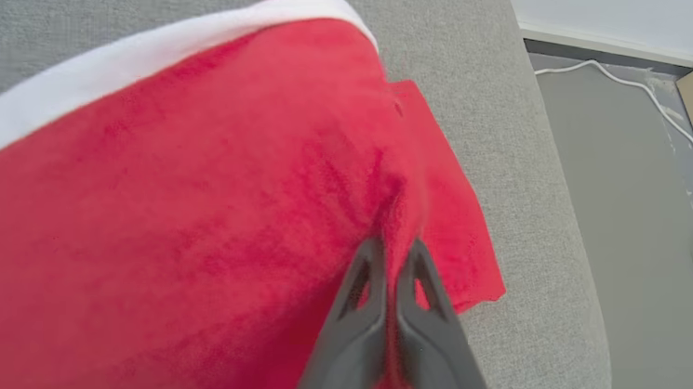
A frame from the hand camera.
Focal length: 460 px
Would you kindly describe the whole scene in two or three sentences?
A dark gripper is pinching a fold of red fabric with a white band along one edge. The fabric is lying on a grey, textured surface with a rounded corner. To the right, a thin white cable runs over a smooth grey area beside a white surface.
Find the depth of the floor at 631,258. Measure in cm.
Somewhere near 76.8 cm.
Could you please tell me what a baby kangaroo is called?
A baby kangaroo is called a joey.
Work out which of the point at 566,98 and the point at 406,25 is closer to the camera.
The point at 406,25 is nearer.
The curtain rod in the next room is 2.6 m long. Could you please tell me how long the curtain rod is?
2.6 m
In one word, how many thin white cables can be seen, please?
One
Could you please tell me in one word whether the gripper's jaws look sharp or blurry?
Blurry
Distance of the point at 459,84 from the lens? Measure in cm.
Depth: 32.8 cm.
